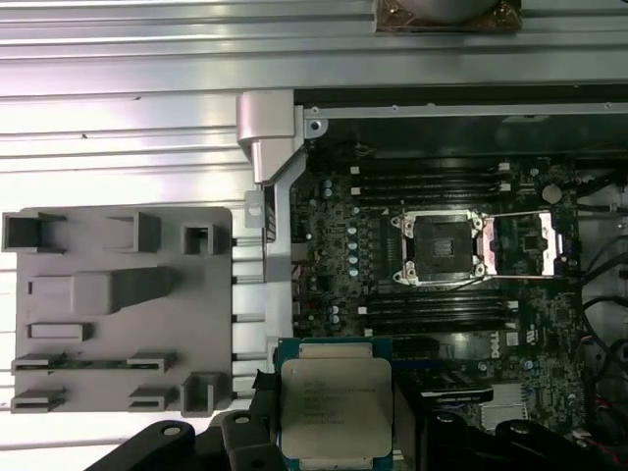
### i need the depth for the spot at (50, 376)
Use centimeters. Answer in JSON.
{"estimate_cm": 39}

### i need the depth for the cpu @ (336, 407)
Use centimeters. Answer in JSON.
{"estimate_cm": 15}

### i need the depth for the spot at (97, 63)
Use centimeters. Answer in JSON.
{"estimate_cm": 41}

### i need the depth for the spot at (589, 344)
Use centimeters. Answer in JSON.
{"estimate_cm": 39}

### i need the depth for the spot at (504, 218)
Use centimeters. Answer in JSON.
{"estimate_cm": 40}

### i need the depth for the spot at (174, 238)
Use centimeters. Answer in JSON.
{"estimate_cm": 40}

